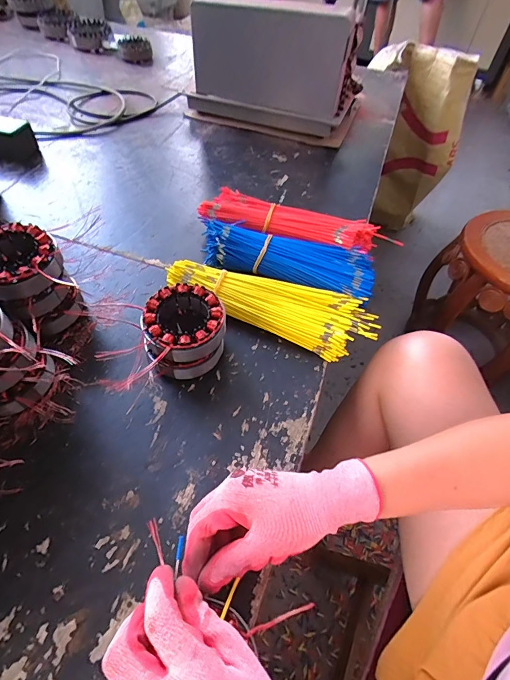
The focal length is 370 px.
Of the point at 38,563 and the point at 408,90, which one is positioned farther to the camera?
the point at 408,90

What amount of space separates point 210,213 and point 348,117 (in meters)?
0.457

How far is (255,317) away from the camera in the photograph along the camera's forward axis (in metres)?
0.464

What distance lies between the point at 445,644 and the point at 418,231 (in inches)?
53.89

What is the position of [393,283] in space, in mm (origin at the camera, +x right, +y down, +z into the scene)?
(471, -190, 1267)

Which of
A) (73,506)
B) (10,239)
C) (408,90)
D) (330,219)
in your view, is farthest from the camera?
(408,90)

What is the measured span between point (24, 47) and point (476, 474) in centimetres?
135.5

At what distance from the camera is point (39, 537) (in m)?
0.337

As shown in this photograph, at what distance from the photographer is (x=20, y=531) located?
0.339 metres

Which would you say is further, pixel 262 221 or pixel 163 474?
pixel 262 221

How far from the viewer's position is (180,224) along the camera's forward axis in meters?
0.597

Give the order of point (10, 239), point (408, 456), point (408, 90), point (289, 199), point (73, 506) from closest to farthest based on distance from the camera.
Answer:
point (408, 456)
point (73, 506)
point (10, 239)
point (289, 199)
point (408, 90)

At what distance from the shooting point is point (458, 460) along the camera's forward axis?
0.304 meters

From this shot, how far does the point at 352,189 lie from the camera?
681 millimetres

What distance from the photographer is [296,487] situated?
0.285 meters

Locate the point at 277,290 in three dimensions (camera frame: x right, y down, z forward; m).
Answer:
(0.029, -0.064, 0.482)

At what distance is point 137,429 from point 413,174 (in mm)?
1237

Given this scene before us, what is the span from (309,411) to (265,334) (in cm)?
11.5

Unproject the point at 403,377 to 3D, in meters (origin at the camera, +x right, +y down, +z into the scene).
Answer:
(0.182, 0.046, 0.458)

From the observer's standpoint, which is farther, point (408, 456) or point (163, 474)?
point (163, 474)

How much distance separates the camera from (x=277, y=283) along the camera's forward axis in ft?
1.598

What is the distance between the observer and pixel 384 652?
0.418 metres

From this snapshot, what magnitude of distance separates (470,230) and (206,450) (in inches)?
33.74
